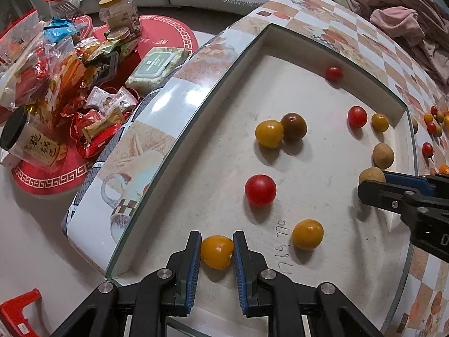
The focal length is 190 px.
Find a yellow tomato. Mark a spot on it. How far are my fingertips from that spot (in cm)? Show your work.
Where the fingertips would meet: at (217, 237), depth ≈ 13.1 cm
Yellow tomato: at (216, 252), depth ≈ 11.0 cm
Forward = object depth - fingertip depth = 11.0 - 13.1 = -2.1 cm
Right of the fingertips ≈ 0.0 cm
Down from the fingertips ≈ 0.4 cm
Straight-line distance = sqrt(forward^2 + right^2 + down^2) = sqrt((-2.1)^2 + 0.0^2 + 0.4^2) = 2.1 cm
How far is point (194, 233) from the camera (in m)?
0.114
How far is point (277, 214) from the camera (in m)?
0.135
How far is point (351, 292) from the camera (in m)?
0.118
